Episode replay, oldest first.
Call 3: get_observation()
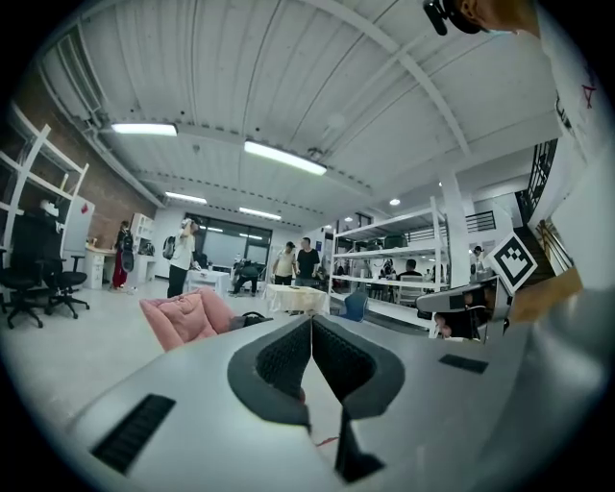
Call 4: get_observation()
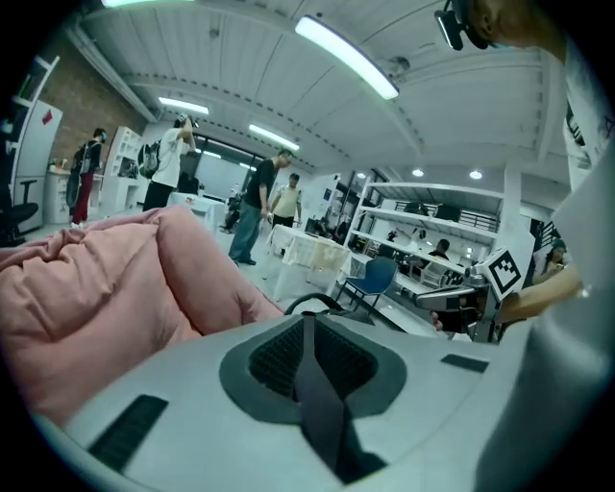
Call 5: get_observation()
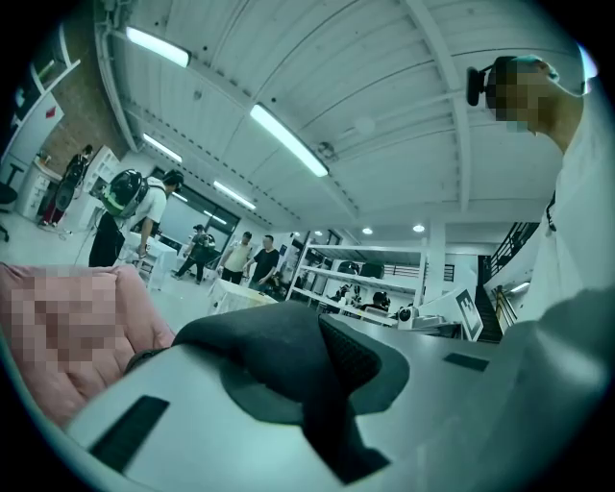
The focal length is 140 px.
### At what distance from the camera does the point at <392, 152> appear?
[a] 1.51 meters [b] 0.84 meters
a

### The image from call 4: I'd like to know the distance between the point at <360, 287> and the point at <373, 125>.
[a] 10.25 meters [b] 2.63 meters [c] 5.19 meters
b

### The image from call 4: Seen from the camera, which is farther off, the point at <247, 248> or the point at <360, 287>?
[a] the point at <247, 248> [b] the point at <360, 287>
a

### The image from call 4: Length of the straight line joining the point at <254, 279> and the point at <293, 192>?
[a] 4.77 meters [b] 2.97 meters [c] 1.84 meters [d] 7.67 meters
c

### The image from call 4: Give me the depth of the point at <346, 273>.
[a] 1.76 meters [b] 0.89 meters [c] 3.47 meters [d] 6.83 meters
a

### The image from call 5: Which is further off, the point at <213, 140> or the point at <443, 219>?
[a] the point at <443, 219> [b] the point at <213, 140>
b

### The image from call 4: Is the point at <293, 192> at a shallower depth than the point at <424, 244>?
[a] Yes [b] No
b

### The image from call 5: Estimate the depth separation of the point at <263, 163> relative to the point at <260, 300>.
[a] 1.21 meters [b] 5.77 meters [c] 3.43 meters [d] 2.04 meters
a

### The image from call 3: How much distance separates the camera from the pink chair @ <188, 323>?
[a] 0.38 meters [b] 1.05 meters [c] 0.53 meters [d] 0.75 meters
c

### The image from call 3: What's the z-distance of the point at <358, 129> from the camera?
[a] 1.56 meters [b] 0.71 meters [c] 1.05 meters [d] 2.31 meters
a

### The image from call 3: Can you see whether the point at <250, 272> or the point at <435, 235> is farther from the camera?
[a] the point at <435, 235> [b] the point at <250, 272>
b

